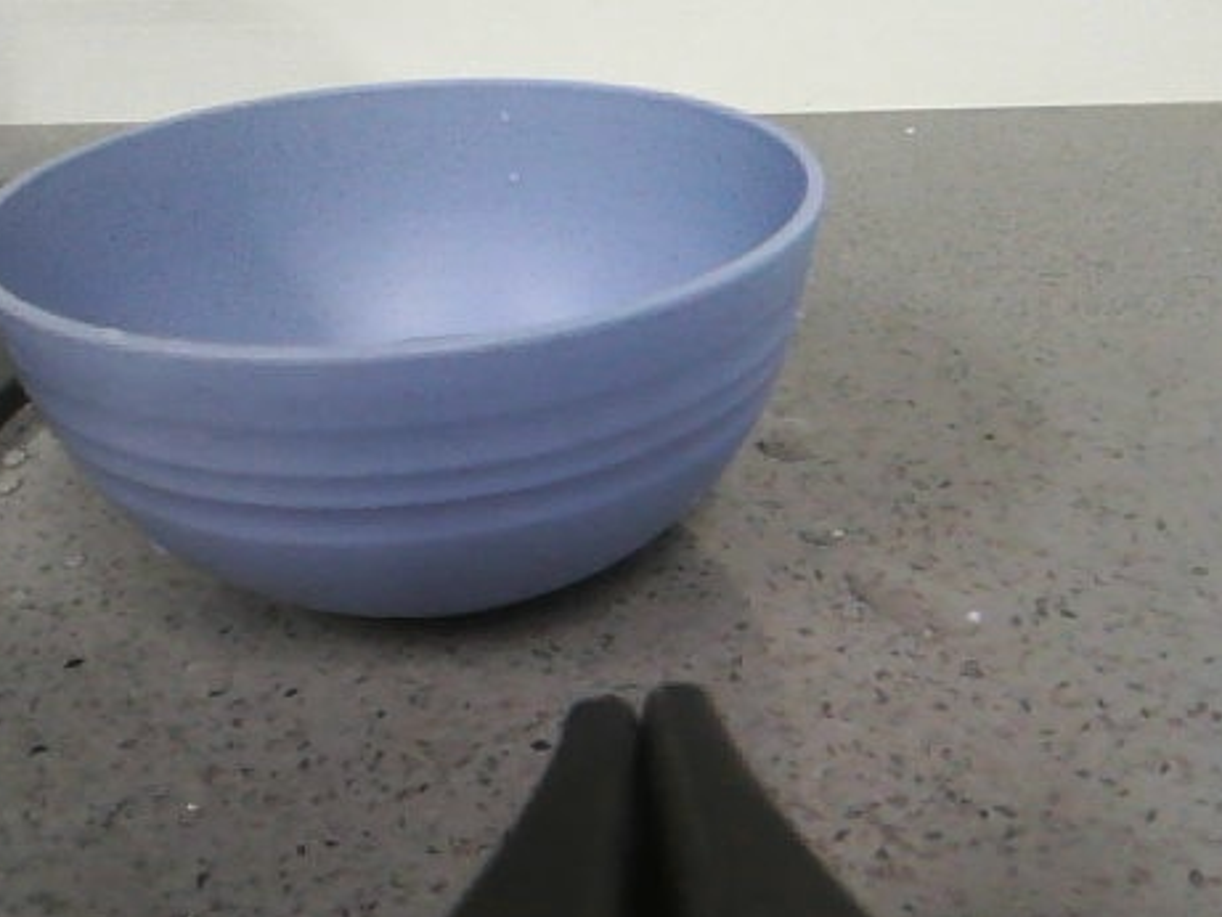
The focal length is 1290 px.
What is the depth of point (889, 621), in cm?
23.7
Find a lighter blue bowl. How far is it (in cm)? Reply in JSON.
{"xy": [337, 385], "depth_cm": 17.3}
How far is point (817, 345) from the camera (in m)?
0.34
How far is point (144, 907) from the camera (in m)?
0.18
